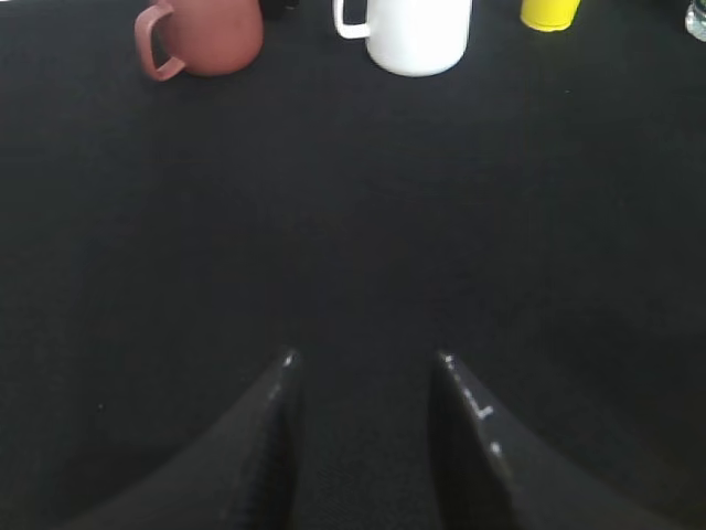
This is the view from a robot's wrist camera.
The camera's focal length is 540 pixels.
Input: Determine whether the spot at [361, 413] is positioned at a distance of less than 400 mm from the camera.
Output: Yep
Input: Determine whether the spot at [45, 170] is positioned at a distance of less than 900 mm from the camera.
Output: Yep
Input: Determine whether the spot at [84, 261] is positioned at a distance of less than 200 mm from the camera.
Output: Nope
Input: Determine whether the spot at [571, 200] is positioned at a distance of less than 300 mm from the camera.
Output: Nope
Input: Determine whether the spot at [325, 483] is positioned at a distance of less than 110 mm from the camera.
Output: Nope
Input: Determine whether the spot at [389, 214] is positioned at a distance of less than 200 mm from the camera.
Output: Nope
